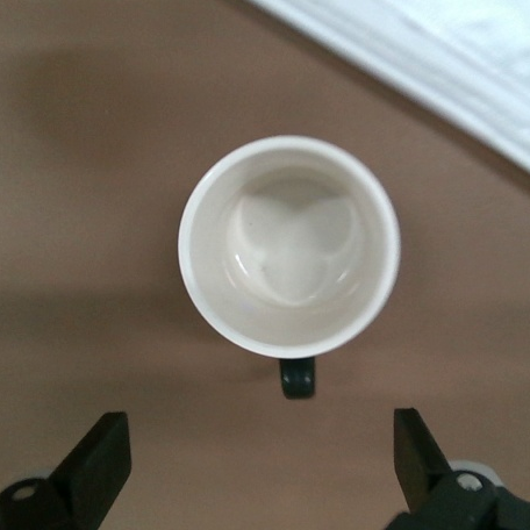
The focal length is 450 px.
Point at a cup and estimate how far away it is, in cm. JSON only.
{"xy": [288, 244], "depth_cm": 26.0}
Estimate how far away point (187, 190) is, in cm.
28.2
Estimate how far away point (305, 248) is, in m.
0.260
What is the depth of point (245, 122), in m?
0.278
